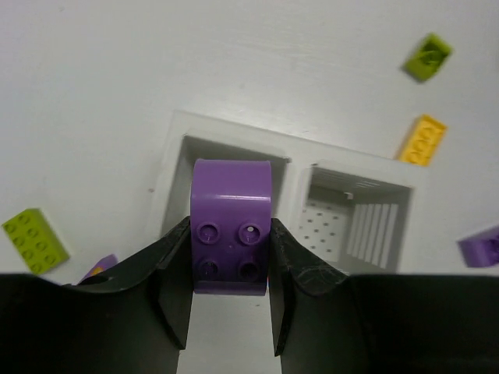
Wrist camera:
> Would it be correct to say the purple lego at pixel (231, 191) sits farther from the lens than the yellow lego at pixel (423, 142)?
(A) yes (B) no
B
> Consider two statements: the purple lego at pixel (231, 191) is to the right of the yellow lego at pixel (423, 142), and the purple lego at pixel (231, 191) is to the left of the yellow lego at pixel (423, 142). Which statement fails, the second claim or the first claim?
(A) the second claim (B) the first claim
B
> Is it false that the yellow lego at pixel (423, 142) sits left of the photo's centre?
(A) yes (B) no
A
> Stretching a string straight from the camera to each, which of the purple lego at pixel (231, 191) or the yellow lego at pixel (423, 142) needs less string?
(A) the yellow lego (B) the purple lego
B
